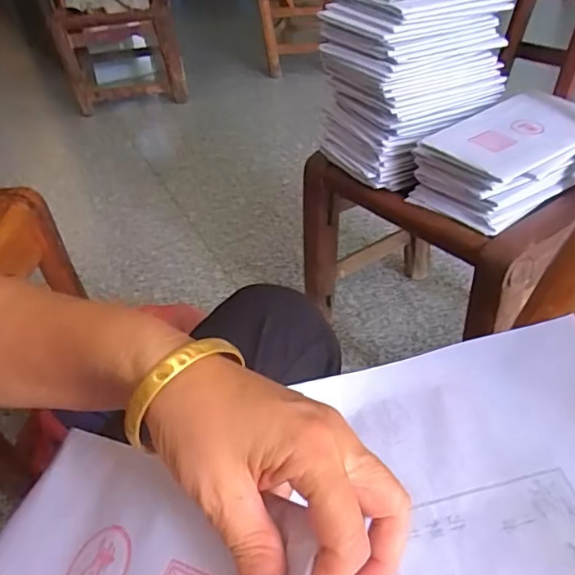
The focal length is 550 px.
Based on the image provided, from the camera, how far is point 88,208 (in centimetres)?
152.7

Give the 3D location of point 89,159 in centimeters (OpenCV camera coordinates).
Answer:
(-60.7, -39.6, 172.5)

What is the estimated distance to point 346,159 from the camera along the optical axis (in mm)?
746

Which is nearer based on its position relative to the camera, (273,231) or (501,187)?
(501,187)

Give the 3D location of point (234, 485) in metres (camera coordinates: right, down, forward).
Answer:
(-0.020, 0.076, 0.211)

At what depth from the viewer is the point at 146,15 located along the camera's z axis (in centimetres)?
180.8

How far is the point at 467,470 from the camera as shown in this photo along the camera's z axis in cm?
40.2

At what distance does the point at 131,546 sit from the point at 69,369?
8.7 centimetres

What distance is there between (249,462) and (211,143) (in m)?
1.55

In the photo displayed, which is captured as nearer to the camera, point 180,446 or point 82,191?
point 180,446

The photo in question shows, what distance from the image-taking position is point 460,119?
2.324 feet

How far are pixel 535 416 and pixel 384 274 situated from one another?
687 mm

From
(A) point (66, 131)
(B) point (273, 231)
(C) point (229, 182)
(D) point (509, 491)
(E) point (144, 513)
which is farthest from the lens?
(A) point (66, 131)

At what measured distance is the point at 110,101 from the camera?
2013mm

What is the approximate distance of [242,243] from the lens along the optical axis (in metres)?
1.27

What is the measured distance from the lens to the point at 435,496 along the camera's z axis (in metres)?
0.39

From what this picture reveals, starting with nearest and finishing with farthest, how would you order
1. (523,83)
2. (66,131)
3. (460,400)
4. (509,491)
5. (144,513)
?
(144,513) → (509,491) → (460,400) → (523,83) → (66,131)

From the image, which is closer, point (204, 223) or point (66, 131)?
point (204, 223)

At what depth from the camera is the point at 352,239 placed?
3.993ft

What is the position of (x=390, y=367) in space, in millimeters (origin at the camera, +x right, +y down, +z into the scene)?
(88, 68, 459)

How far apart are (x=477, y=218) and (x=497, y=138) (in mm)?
101

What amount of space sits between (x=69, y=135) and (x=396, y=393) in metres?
1.68

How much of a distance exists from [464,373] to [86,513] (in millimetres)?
296
